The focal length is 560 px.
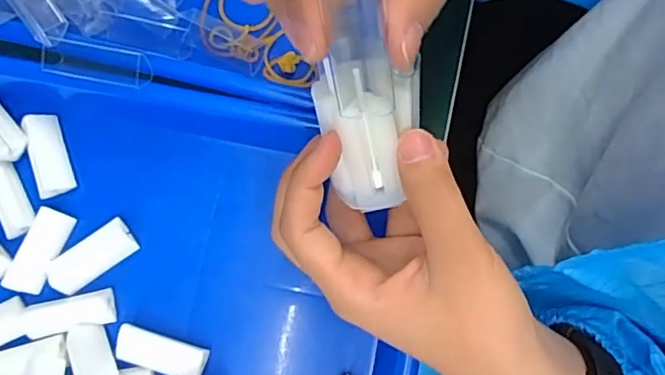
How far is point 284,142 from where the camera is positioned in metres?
0.324

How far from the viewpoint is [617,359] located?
255 millimetres

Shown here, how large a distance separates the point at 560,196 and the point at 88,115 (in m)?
0.296

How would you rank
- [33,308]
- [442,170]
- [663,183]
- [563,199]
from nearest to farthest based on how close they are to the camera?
[442,170] < [663,183] < [33,308] < [563,199]

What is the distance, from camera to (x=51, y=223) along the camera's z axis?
0.309 metres

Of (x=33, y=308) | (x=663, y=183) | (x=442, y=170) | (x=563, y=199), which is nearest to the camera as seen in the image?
(x=442, y=170)

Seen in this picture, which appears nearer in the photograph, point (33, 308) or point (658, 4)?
point (658, 4)

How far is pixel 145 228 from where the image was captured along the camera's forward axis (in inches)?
12.44

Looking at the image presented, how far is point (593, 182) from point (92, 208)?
28.4 cm

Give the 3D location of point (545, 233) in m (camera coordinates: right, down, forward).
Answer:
(0.139, 0.030, 0.365)

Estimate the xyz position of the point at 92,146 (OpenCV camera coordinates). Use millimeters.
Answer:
(-140, -24, 326)

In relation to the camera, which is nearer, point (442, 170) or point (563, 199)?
point (442, 170)

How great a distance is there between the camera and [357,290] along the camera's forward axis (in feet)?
0.729

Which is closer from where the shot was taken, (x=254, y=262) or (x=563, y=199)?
(x=254, y=262)

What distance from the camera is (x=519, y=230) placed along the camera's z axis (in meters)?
0.380

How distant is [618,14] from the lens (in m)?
0.293

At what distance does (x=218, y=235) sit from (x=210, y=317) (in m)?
0.045

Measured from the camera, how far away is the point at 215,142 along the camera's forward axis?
1.062 ft

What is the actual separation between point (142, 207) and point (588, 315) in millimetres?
244

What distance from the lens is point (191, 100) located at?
0.305 metres

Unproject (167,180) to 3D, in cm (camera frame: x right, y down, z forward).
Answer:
(-9.5, -0.4, 32.2)

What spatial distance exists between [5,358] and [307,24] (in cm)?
25.1

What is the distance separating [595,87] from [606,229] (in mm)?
85
